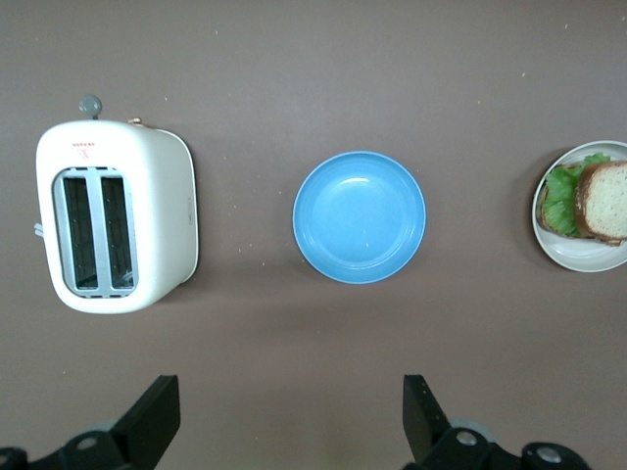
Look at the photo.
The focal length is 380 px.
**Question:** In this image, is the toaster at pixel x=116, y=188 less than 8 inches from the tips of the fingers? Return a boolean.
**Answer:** false

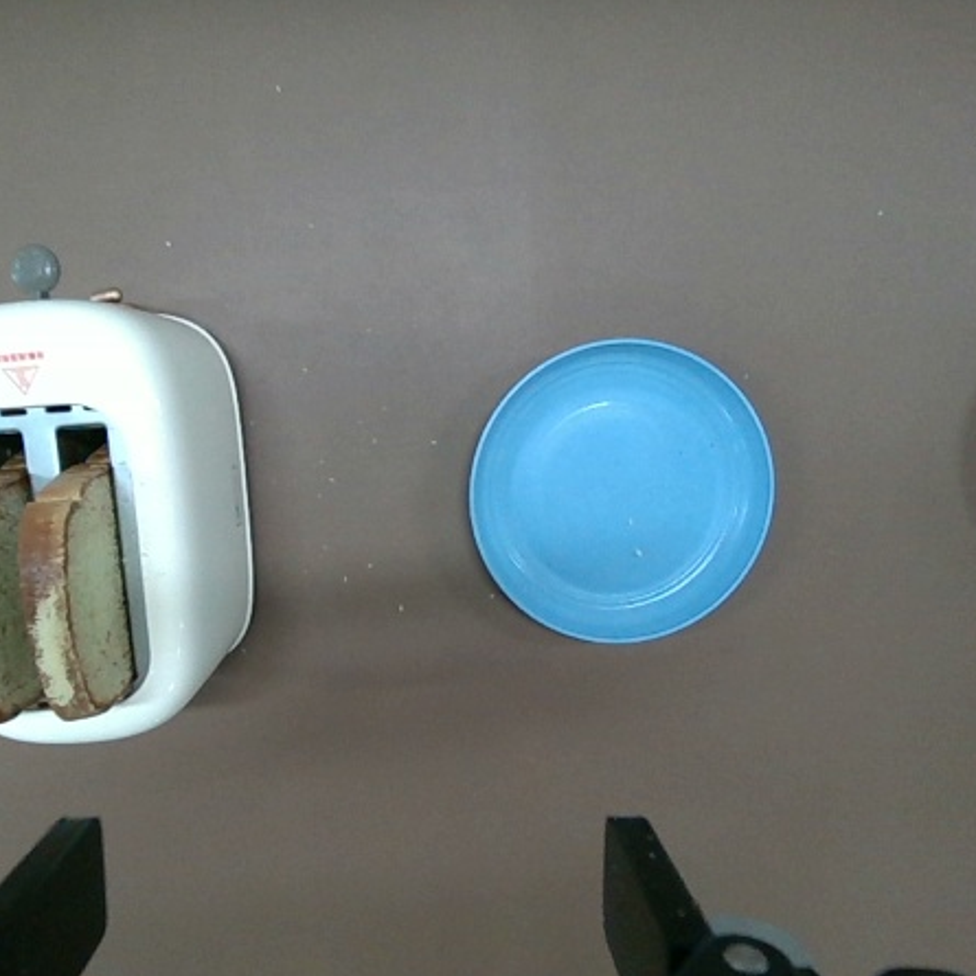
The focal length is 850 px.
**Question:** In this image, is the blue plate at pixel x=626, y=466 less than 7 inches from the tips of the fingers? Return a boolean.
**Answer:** false

